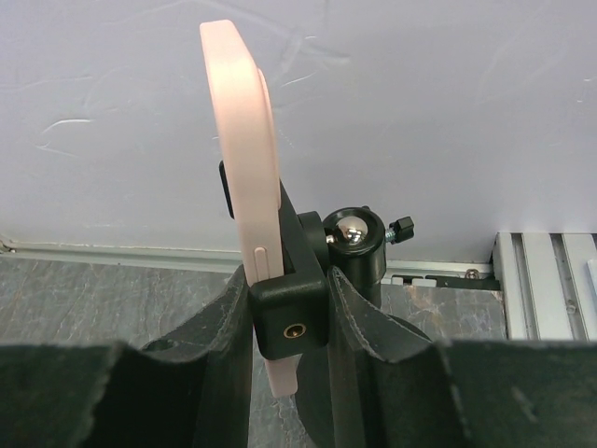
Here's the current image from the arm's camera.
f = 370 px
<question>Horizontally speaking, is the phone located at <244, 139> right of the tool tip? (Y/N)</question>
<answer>N</answer>
